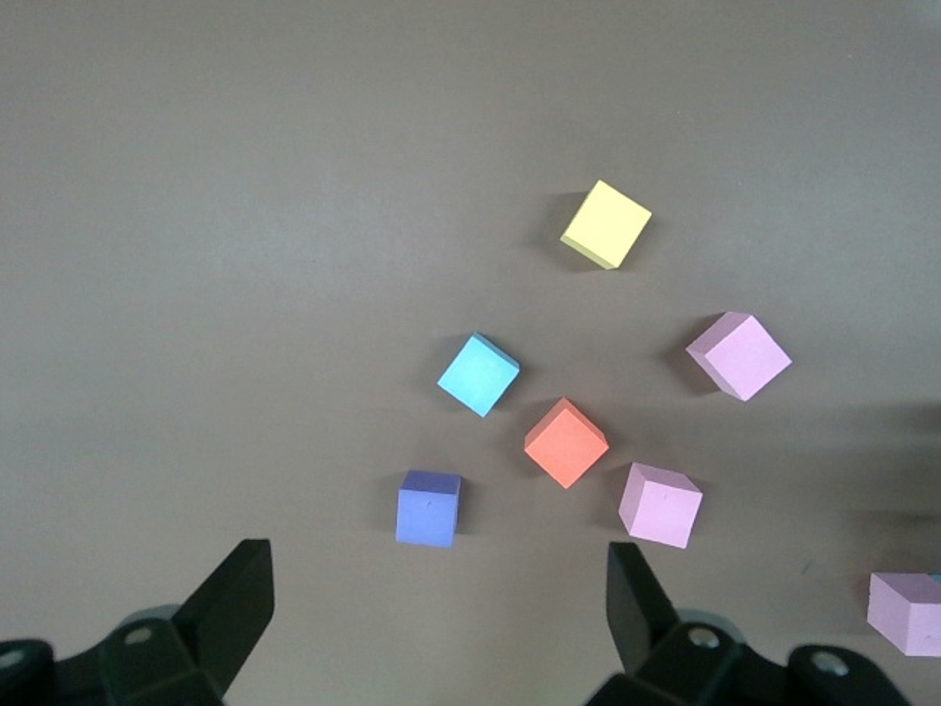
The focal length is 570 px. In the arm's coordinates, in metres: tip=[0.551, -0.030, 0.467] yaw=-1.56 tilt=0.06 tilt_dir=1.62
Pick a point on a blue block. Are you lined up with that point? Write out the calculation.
Blue block: at (481, 371)
Where the gripper would land: (489, 383)
Gap right in the image ≈ -0.008 m
Gap up in the image ≈ 0.013 m
Image right, in the arm's axes = (cos(yaw), sin(yaw)) = (cos(-1.56), sin(-1.56)) = (0.011, -1.000)
Image up, in the arm's axes = (-sin(yaw), cos(yaw)) = (1.000, 0.011)
Move = gap right × image right + gap up × image up = -0.008 × (0.011, -1.000) + 0.013 × (1.000, 0.011) = (0.013, 0.008) m
Goal = tip + move = (0.551, -0.030) + (0.013, 0.008) = (0.564, -0.022) m
Distance to move = √(0.013² + 0.008²) = 0.015 m
Lined up (within 0.02 m)? 0.015 < 0.02, so yes
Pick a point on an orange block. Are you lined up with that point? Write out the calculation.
Orange block: at (563, 441)
Where the gripper would land: (489, 383)
Gap right in the image ≈ 0.074 m
Gap up in the image ≈ -0.061 m
Image right, in the arm's axes = (cos(yaw), sin(yaw)) = (cos(-1.56), sin(-1.56)) = (0.011, -1.000)
Image up, in the arm's axes = (-sin(yaw), cos(yaw)) = (1.000, 0.011)
Move = gap right × image right + gap up × image up = 0.074 × (0.011, -1.000) + (-0.061) × (1.000, 0.011) = (-0.060, -0.075) m
Goal = tip + move = (0.551, -0.030) + (-0.060, -0.075) = (0.491, -0.105) m
Distance to move = √((-0.060)² + (-0.075)²) = 0.096 m
Lined up (within 0.02 m)? 0.096 ≥ 0.02, so no
